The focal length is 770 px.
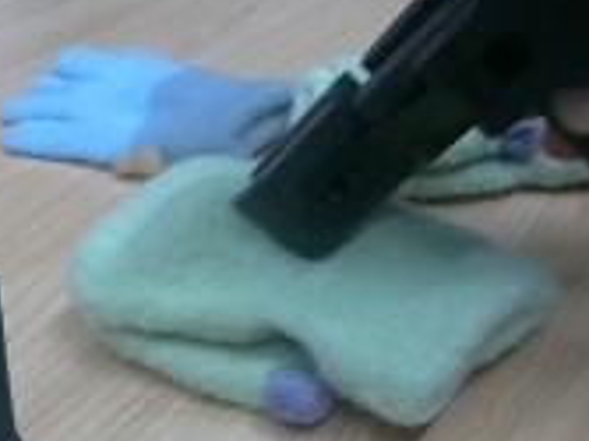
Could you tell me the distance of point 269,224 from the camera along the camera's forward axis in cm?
18.2

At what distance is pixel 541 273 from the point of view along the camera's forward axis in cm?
18.9

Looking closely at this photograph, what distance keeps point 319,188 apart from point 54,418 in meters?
0.086

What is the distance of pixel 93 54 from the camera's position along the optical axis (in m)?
0.348

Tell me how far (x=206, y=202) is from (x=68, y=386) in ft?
0.193

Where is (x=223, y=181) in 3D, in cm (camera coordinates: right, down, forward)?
(-1.8, -1.0, 20.4)

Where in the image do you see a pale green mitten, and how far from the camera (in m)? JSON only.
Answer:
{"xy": [329, 301], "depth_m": 0.179}

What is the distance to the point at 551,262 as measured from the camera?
0.225m

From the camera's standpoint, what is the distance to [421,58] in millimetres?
138

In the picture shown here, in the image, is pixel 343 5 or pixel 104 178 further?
pixel 343 5

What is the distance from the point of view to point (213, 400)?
7.36 inches

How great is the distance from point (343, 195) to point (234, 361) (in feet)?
0.159

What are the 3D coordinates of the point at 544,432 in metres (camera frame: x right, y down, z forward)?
(0.058, 0.049, 0.172)

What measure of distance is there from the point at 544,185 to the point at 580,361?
0.273 feet

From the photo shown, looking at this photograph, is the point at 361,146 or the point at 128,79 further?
the point at 128,79

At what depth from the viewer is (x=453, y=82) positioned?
0.446 feet

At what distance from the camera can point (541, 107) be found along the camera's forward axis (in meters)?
0.137

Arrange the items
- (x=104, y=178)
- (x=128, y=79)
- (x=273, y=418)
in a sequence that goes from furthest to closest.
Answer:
(x=128, y=79) → (x=104, y=178) → (x=273, y=418)
